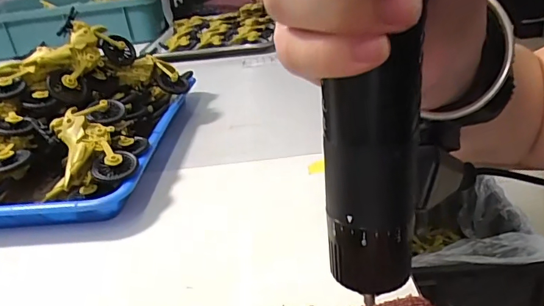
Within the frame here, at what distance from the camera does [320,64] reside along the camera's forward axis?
0.145m

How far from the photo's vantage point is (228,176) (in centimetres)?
42.1

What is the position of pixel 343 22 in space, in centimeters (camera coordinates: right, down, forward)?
(2.1, -3.9, 13.4)

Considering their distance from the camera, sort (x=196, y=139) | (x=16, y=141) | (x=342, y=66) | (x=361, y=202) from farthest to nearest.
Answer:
(x=196, y=139) > (x=16, y=141) > (x=361, y=202) > (x=342, y=66)

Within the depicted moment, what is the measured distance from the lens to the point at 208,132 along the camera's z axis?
0.517m

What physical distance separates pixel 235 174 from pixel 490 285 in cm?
69.7

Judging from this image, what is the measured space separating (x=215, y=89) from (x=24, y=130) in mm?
298

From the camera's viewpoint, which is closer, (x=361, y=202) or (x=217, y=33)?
(x=361, y=202)

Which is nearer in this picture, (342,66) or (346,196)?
(342,66)

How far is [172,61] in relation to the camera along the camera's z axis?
2.573 ft

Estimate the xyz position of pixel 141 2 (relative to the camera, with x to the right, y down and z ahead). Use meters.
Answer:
(-0.264, -0.304, 0.919)

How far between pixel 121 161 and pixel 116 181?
17mm

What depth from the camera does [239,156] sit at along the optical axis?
45.3 cm

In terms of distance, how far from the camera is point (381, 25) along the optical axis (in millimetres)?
132

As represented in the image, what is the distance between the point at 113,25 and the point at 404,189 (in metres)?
0.907

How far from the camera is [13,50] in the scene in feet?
3.068

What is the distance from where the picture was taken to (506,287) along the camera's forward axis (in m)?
0.890

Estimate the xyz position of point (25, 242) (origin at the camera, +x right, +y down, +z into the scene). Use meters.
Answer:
(-0.193, 0.070, 0.356)

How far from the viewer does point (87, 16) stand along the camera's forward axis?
920 millimetres

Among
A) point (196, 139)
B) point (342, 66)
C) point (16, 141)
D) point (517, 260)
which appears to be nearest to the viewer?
point (342, 66)

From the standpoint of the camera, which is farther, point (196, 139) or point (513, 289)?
point (513, 289)

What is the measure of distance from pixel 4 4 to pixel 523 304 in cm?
138.1

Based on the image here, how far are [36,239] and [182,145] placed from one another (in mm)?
174
